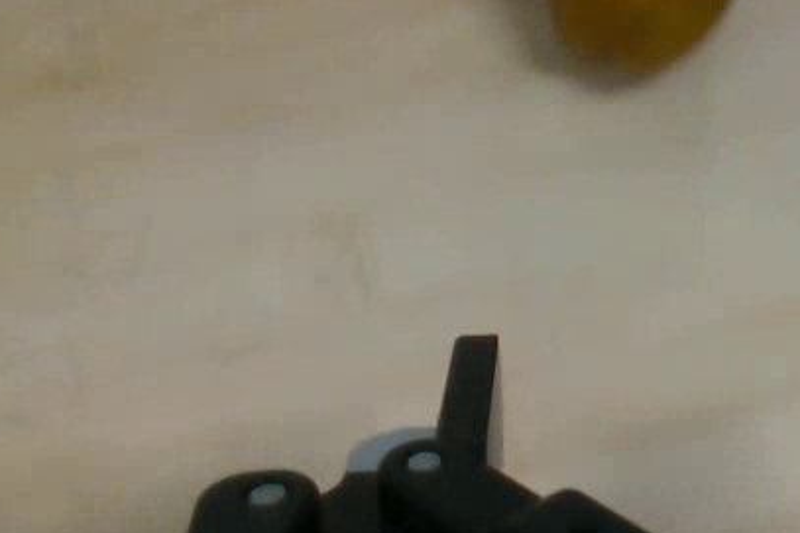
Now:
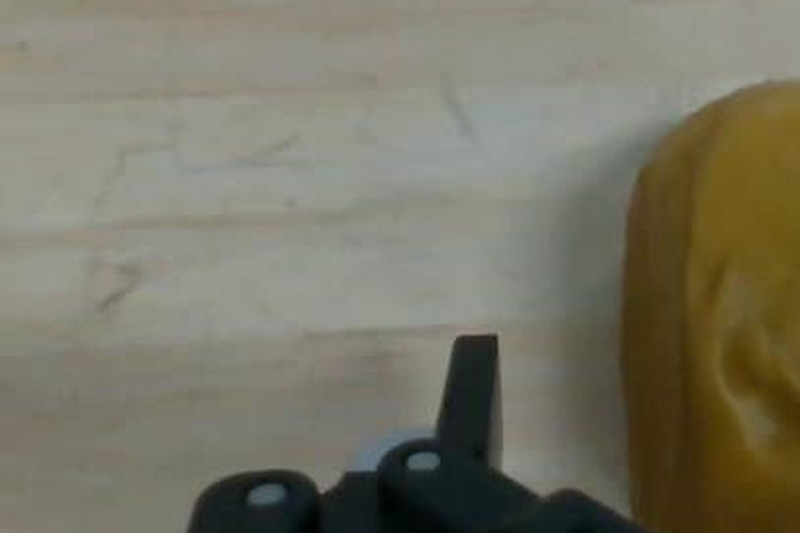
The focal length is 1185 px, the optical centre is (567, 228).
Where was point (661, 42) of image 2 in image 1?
out of view
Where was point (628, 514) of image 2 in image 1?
[553, 36]
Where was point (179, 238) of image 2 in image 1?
out of view
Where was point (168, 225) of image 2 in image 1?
out of view
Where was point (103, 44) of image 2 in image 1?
out of view
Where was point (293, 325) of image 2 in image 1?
out of view
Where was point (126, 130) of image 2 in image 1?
out of view
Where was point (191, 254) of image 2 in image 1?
out of view
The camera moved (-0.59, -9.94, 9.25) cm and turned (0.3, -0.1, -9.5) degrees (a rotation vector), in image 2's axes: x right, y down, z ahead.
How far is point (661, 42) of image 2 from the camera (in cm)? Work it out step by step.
In image 1: out of view, so can't triangulate
Estimated depth: about 24.1 cm
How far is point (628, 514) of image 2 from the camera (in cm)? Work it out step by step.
In image 1: (553, 36)
Lens distortion: small
Without the rotation = (553, 36) rotated by (-0.3, 0.1, 9.5) degrees = (586, 43)
Disparity in y = 43 - 514 = -471 px
Pixels from centre = 43 - 228 = -185 px
Depth = (focal length * move down - pixels from centre * move ahead) / disparity = (1185 * (-9.94) - (-185) * 9.25) / (-471) = (-11778.9 - (-1711.25)) / (-471) = -10067.65 / (-471) = 21.4 cm
